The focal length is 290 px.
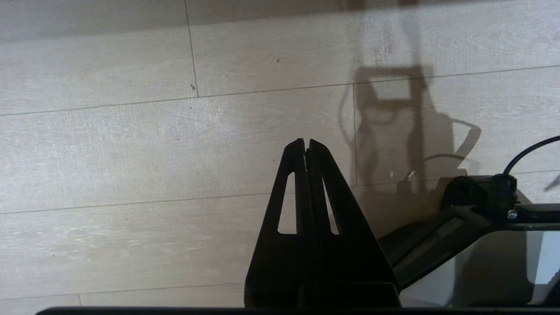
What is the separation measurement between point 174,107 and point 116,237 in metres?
0.303

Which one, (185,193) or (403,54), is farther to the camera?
(185,193)

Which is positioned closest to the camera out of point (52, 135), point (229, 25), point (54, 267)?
point (229, 25)

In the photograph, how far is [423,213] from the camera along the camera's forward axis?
1.855 ft

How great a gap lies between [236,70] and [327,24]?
0.179 metres

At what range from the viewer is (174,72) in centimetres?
51.7

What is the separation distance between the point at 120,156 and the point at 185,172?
0.423 ft

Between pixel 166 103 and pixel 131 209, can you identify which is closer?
pixel 166 103

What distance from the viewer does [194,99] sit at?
0.527 meters

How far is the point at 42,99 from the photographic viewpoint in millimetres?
532

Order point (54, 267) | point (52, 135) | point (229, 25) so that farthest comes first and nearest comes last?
1. point (54, 267)
2. point (52, 135)
3. point (229, 25)

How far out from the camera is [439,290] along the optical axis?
331mm

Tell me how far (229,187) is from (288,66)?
25.4 cm

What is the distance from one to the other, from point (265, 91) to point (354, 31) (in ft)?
0.616

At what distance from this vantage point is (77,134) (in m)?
0.545

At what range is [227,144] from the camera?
54.3 centimetres

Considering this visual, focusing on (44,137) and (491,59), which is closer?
(491,59)

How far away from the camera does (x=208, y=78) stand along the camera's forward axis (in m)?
0.518

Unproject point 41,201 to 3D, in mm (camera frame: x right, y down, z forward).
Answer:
(-492, 88, 577)

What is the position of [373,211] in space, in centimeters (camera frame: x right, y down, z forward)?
(18.3, 10.3, 56.6)

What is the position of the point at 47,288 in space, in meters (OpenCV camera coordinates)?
(-0.519, 0.288, 0.622)

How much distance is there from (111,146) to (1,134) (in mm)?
216

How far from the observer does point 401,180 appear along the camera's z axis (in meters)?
0.552
